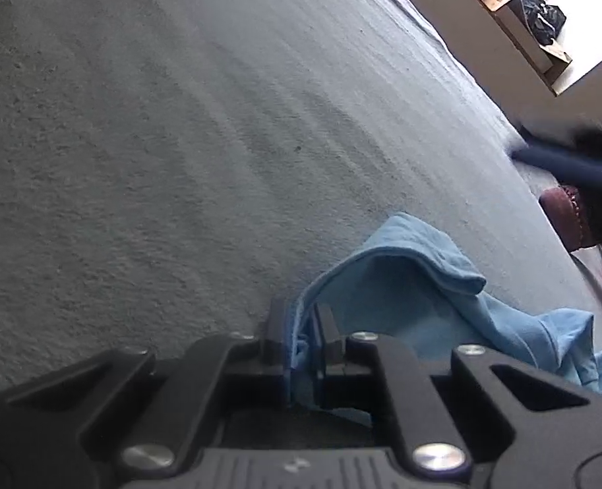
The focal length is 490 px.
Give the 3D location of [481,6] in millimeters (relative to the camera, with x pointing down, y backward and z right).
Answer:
(-790, -1428, 613)

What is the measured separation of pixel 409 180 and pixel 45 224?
240 mm

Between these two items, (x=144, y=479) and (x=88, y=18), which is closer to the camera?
(x=144, y=479)

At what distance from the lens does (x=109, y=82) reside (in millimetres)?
160

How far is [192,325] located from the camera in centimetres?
13.6

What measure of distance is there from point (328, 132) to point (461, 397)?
202 millimetres

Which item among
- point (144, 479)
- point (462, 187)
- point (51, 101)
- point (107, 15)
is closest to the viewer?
point (144, 479)

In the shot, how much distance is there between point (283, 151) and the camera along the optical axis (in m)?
0.22

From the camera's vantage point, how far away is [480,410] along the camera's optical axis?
78 millimetres

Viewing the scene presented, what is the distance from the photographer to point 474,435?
7.8cm

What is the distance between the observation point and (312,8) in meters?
0.38

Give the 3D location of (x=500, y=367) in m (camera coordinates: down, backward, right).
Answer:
(0.025, -0.089, 0.039)

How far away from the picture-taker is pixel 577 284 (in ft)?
1.86

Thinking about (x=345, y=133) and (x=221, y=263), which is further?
(x=345, y=133)

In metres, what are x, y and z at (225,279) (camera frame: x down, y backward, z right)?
(0.011, -0.154, -0.024)

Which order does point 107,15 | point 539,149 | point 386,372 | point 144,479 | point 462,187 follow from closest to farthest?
point 144,479 < point 386,372 < point 107,15 < point 539,149 < point 462,187

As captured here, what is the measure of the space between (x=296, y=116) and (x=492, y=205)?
0.26 m

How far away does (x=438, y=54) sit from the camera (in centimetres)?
72.5

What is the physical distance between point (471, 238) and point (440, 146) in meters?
0.11

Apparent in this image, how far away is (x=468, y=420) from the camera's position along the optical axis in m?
0.08

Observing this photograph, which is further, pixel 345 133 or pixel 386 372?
pixel 345 133

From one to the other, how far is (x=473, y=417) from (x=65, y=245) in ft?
0.34

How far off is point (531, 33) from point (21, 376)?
1.91 meters
